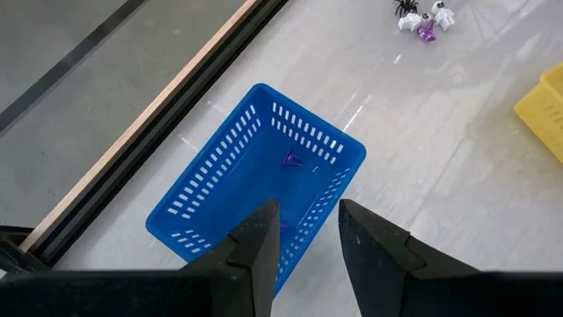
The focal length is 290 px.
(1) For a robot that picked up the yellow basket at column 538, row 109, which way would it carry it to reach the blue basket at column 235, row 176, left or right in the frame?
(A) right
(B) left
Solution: (B) left
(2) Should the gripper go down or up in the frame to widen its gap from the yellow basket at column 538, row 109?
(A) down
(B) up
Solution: (A) down
